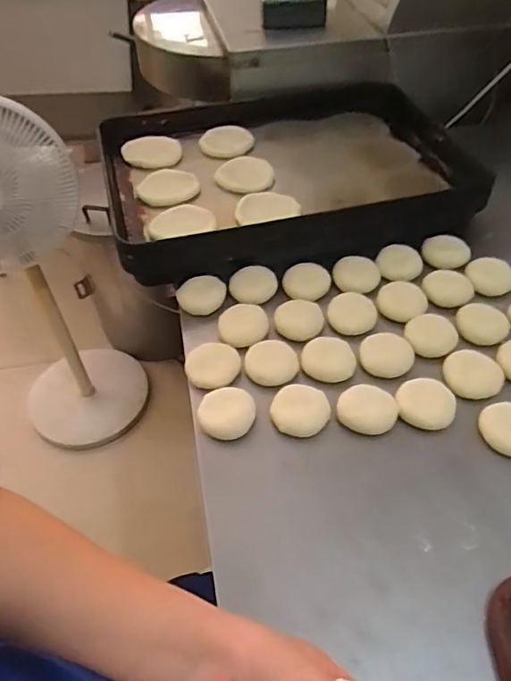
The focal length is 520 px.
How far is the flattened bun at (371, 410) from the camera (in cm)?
62.5
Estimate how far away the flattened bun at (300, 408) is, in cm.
63.0
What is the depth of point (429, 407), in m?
0.62
